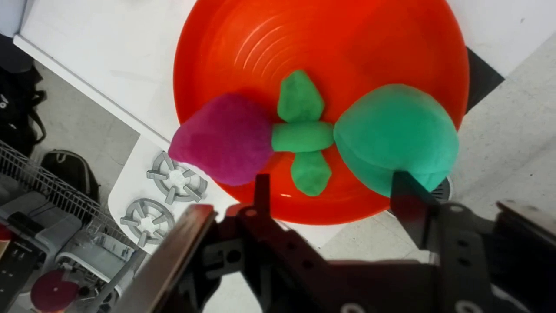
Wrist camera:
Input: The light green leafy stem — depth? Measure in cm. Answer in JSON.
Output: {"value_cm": 20.8}
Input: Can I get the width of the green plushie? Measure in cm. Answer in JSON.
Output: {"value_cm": 5.7}
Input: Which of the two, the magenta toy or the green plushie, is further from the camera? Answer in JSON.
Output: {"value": "magenta toy"}
